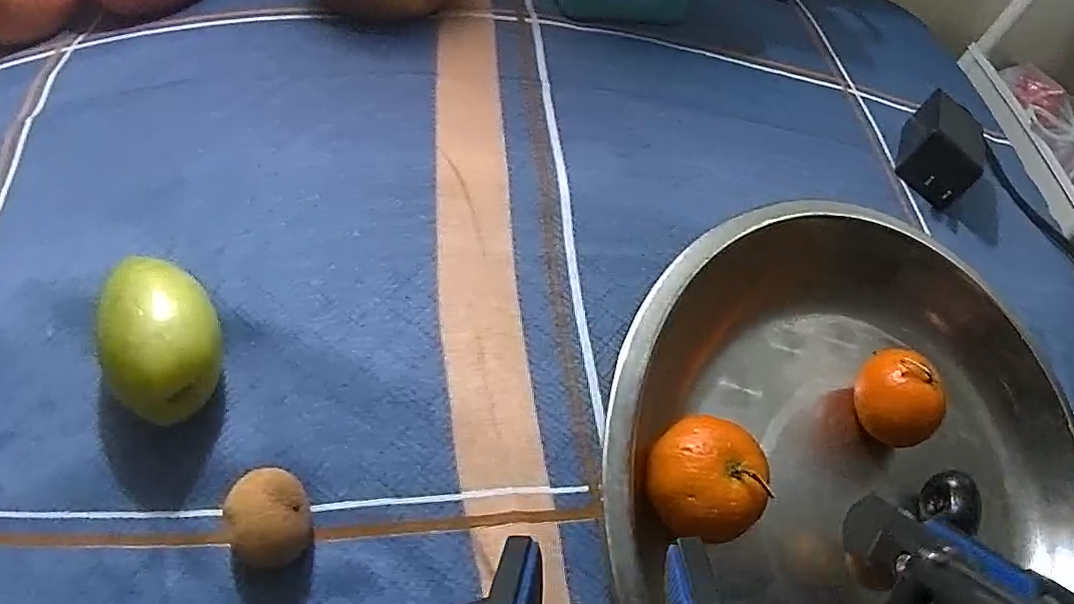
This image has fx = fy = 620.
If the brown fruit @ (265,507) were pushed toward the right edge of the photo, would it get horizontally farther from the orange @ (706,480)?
No
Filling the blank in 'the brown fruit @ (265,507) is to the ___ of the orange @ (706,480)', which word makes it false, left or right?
Right
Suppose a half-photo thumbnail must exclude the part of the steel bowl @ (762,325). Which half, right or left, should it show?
Left
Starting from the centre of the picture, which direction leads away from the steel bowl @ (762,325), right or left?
Left
